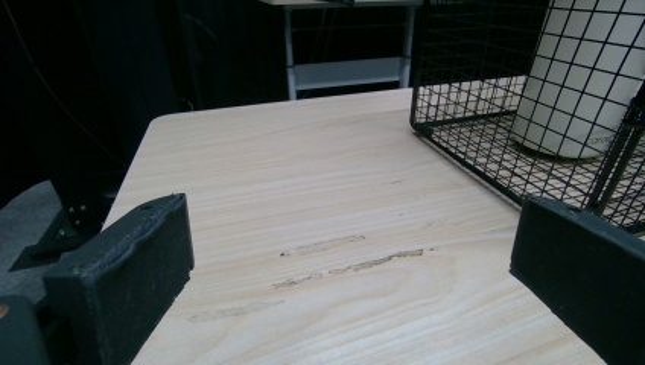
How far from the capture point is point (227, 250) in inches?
9.27

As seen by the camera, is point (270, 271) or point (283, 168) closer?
point (270, 271)

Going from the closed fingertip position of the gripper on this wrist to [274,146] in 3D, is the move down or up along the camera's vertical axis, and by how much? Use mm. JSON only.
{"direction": "up", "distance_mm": 49}

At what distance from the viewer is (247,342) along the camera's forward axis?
17.1 centimetres

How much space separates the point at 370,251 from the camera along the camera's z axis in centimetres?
22.8

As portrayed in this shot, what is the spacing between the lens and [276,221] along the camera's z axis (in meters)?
0.26

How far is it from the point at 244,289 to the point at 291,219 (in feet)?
0.24

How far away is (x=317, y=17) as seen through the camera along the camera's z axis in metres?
1.67

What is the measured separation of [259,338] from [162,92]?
1.15 metres

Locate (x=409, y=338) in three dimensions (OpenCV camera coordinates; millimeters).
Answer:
(44, 79, 167)

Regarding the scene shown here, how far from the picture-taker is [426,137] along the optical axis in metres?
0.38

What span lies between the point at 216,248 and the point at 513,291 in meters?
0.19

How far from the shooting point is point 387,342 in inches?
6.52

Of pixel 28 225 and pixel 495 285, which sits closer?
pixel 495 285

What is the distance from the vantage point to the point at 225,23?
1.49 meters

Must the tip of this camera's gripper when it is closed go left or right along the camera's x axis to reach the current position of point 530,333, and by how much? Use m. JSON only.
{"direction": "right", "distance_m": 0.095}

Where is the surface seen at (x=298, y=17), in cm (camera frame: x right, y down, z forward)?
(-11.8, -82.0, 163.1)

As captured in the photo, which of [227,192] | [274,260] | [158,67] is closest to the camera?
[274,260]

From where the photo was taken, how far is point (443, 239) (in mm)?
234

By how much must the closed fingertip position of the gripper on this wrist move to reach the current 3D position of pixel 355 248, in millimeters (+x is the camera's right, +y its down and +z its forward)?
(13, 39, 118)

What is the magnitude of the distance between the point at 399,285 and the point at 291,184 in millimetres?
146

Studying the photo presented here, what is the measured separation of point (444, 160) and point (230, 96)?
4.810ft

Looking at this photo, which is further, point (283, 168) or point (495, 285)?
point (283, 168)

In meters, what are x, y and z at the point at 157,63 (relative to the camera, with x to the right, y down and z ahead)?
(-0.548, -0.397, 1.088)

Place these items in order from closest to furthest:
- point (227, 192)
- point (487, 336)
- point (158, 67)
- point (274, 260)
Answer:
point (487, 336) → point (274, 260) → point (227, 192) → point (158, 67)

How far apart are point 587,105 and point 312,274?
306 mm

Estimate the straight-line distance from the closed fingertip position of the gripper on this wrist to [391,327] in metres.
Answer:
0.10
